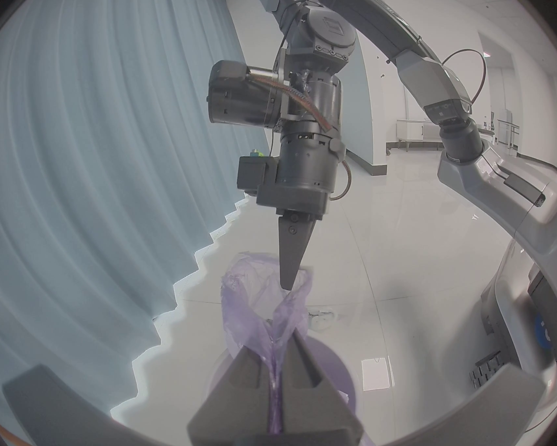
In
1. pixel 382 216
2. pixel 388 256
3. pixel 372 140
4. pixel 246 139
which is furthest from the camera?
pixel 246 139

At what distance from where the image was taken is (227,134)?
1.143 meters

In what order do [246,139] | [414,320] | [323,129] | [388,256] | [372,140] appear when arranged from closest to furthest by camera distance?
[323,129] < [414,320] < [388,256] < [372,140] < [246,139]

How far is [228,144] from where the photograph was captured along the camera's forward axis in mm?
1157

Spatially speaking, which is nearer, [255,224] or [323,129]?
[323,129]

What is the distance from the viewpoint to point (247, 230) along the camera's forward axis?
957mm

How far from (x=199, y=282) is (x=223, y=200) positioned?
56.7 cm

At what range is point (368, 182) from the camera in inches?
48.98

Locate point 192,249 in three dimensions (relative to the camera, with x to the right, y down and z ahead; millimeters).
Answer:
(-436, 132, 794)

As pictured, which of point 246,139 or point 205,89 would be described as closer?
point 205,89

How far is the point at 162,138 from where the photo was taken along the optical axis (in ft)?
1.901

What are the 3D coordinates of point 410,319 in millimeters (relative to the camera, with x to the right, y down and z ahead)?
(390, 272, 375)

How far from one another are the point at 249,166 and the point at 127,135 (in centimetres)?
57.4

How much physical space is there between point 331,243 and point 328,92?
66.5 cm

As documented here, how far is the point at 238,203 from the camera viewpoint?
4.395 ft

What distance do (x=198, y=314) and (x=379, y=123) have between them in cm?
165.9

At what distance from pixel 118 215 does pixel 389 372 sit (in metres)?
0.884

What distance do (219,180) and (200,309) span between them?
77.4 cm

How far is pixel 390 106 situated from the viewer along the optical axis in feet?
5.943

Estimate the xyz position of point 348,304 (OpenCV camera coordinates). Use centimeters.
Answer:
(21.9, 25.1, 47.1)

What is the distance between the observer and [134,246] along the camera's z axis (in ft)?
1.448

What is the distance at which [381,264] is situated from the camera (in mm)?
579

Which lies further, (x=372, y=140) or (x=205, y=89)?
(x=372, y=140)
